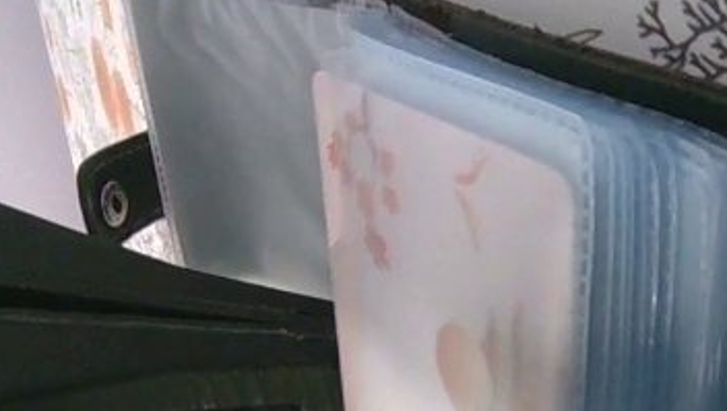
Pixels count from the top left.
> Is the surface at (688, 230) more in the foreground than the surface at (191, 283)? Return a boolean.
True
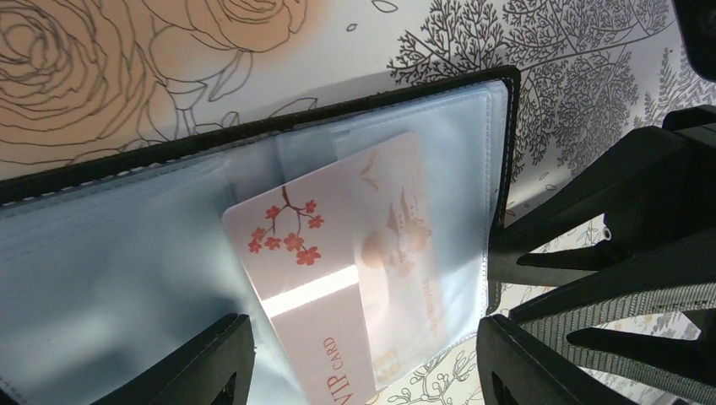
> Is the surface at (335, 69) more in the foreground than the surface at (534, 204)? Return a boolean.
True
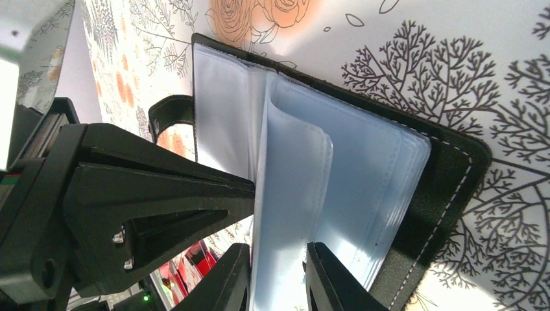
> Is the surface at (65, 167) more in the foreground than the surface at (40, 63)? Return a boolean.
False
